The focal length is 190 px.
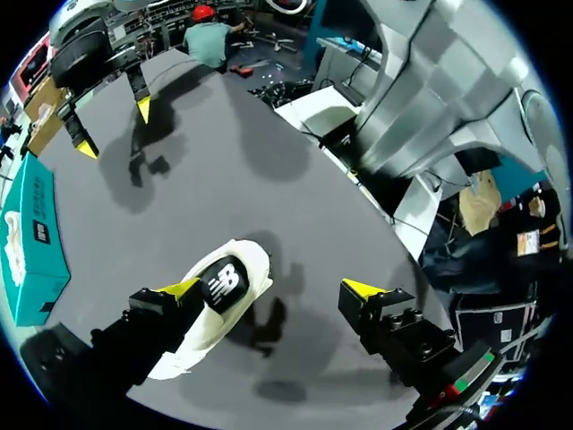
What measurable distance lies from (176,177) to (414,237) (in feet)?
2.660

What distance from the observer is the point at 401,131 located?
44.0 centimetres

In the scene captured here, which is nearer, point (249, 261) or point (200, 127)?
point (249, 261)

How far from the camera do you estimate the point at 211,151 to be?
0.337m

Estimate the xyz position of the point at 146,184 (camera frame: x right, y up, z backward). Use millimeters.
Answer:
(-255, 56, -294)

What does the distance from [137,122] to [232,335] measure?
510 mm

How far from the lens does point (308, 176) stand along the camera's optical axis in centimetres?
35.5

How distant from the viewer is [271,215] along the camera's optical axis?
0.319 meters

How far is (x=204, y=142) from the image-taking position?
340 mm

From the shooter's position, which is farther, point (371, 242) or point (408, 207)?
point (408, 207)

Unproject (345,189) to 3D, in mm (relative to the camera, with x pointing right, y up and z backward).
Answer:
(130, 50, -361)

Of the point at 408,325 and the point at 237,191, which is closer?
the point at 408,325

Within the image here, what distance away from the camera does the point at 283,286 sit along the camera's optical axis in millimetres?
287

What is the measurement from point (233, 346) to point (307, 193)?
0.970ft

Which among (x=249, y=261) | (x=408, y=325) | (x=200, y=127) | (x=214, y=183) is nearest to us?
(x=408, y=325)

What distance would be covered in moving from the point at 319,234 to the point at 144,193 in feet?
1.090

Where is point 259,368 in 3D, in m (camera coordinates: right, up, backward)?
(-0.034, -0.253, -0.234)

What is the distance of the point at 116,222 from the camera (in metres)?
0.260

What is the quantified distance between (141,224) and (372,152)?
0.691 metres

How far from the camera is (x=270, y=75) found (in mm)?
1559

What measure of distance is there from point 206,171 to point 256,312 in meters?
0.257

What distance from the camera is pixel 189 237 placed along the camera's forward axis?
11.16 inches

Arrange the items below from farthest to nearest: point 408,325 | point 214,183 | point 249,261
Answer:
point 214,183 > point 249,261 > point 408,325
